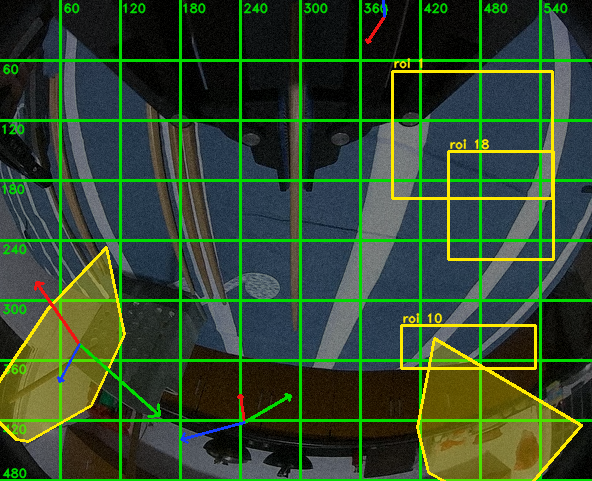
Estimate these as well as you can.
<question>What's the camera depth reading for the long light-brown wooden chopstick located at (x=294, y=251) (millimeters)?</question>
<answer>about 161 mm</answer>
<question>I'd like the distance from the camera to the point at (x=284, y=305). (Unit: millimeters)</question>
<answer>about 215 mm</answer>
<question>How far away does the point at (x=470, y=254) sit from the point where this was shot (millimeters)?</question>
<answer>about 147 mm</answer>
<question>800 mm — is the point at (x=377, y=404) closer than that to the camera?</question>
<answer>no</answer>
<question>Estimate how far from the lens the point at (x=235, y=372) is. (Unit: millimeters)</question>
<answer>about 1189 mm</answer>
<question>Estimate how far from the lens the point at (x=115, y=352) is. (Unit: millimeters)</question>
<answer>about 157 mm</answer>
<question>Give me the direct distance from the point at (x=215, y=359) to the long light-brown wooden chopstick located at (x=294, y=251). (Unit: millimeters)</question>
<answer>about 1404 mm</answer>
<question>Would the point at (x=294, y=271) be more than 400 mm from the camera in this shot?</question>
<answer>no</answer>
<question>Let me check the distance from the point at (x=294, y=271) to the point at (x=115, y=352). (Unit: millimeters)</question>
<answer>about 206 mm</answer>
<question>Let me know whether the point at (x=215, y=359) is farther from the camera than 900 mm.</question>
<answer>yes</answer>
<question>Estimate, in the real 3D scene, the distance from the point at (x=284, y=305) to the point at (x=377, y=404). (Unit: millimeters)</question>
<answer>about 1314 mm</answer>
